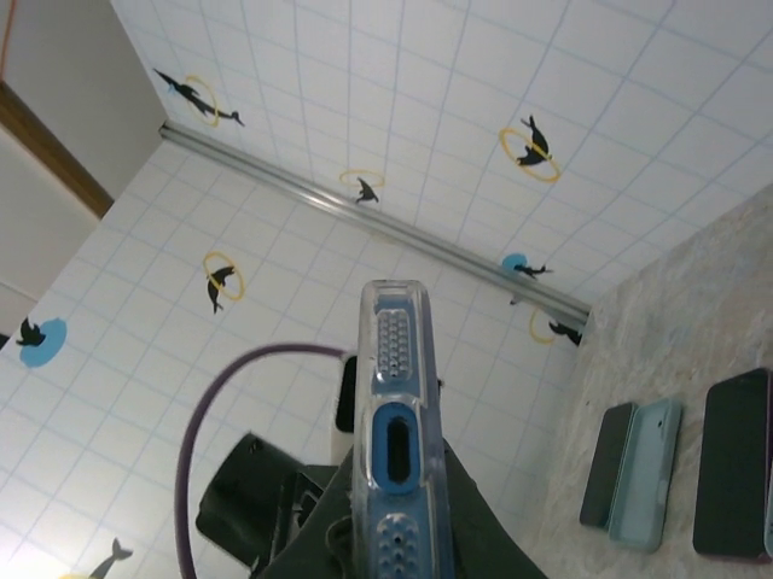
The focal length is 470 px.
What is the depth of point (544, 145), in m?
0.616
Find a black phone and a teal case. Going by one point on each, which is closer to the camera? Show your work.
Black phone: pixel (616, 422), depth: about 56.7 cm
Teal case: pixel (637, 518), depth: about 45.6 cm
Depths: 45.6 < 56.7
Closer: teal case
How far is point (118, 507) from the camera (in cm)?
76.9
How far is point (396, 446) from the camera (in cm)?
6.6
